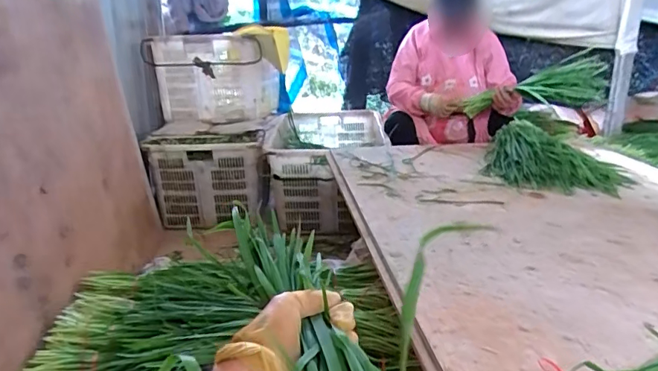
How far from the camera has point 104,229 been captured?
1303 millimetres

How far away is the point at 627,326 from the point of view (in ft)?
2.314

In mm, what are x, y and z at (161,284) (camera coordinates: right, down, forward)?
(-343, 201, 994)

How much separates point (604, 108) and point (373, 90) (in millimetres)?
1196

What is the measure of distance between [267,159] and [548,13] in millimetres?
1739

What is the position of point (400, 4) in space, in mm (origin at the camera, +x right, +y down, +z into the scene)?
(349, -876, 2362)

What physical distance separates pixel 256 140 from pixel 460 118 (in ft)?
2.587

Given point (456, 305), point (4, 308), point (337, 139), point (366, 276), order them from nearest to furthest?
point (456, 305), point (4, 308), point (366, 276), point (337, 139)

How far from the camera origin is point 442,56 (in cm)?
184.8

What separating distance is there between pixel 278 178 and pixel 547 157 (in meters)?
0.903

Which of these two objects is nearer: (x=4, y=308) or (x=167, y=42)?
(x=4, y=308)

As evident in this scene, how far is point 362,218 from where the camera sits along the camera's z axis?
108.1 cm

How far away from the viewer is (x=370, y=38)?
8.344 feet

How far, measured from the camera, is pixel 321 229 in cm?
183.5

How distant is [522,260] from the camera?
35.39 inches

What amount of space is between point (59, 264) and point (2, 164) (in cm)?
25.5

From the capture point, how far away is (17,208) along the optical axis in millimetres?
969

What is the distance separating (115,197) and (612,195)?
1309 millimetres

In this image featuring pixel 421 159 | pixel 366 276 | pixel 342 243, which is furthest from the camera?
pixel 342 243

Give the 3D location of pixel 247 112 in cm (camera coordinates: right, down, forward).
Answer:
(-33.5, -30.2, 200.1)

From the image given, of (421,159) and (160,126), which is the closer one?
(421,159)

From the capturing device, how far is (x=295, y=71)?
2614mm

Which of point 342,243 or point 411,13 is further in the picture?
point 411,13
